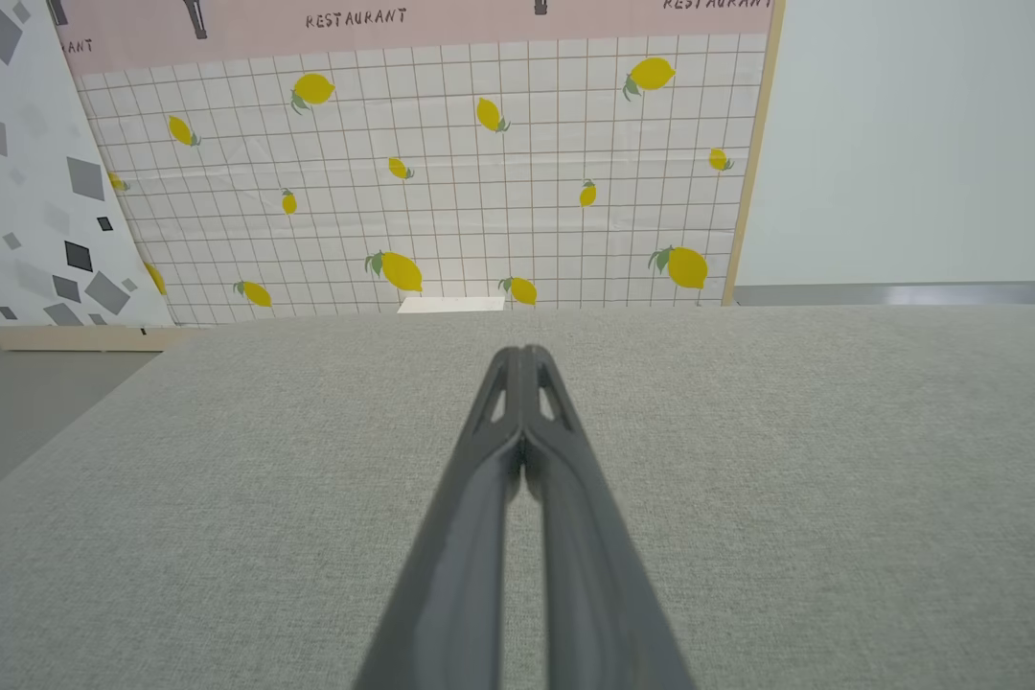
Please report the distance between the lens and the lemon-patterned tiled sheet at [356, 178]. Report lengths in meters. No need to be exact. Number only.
0.90
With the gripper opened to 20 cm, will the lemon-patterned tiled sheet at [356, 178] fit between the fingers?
nope
